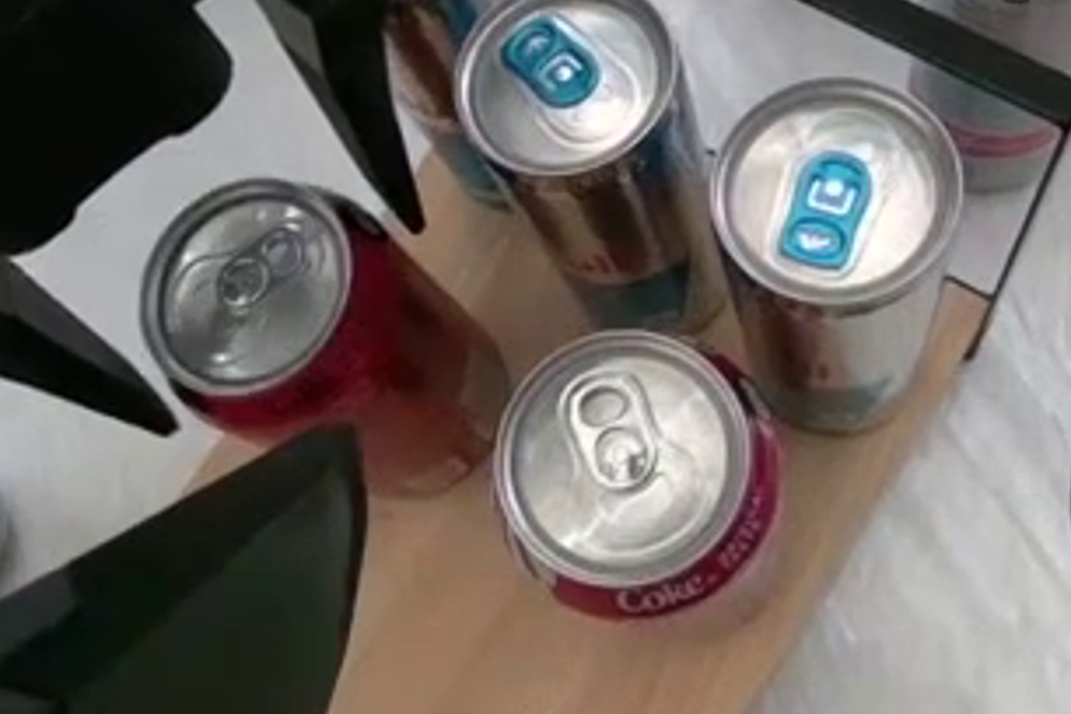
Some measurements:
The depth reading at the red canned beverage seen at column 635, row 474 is 24 cm.
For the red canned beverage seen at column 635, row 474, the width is 6 cm.
